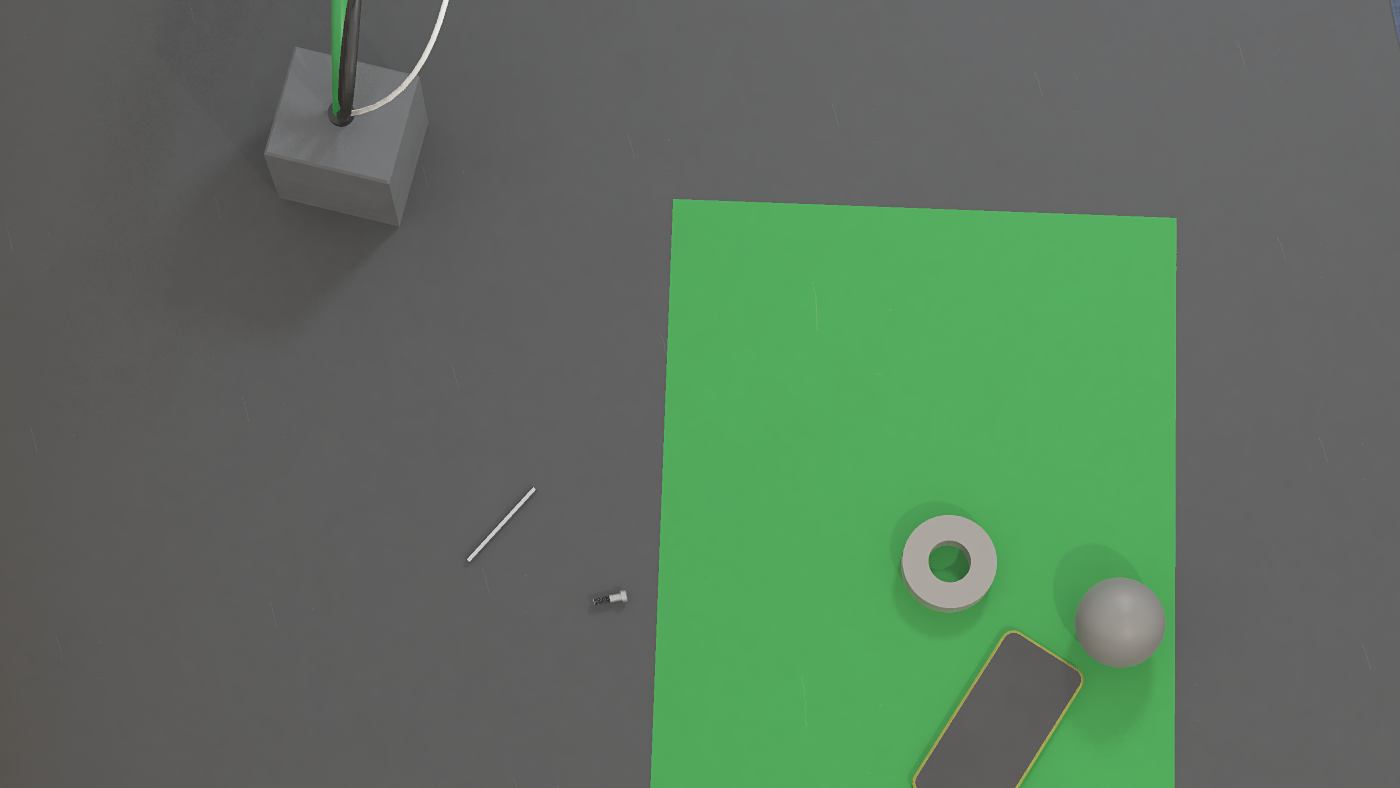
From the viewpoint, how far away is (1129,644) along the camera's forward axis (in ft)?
8.457

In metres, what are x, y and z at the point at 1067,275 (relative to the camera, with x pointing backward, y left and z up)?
(-2.705, -0.282, 0.091)

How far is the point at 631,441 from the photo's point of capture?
2670 mm

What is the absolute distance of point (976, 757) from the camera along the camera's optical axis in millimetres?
2608

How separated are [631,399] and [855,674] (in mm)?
269

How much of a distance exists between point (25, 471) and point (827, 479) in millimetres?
605

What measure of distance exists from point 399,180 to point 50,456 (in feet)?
1.104

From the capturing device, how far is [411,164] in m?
2.689

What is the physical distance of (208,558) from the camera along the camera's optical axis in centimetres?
264.4

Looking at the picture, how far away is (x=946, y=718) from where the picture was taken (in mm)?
2623

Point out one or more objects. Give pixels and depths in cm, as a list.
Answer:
- bolt (612,598): 263.3 cm
- ball (1120,622): 257.5 cm

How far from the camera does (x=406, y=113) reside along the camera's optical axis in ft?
8.560

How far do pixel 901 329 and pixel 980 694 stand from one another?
0.943 ft

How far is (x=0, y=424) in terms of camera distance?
2.666 metres

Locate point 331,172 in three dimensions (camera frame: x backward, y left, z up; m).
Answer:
(-2.604, 0.272, 0.164)
